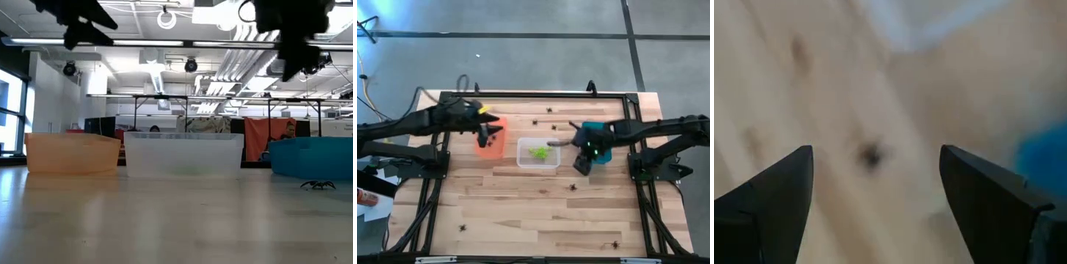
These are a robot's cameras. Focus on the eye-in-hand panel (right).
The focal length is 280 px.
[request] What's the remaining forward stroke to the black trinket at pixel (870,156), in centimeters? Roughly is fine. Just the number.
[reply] 14
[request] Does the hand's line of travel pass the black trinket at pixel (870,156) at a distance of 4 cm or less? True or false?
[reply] false
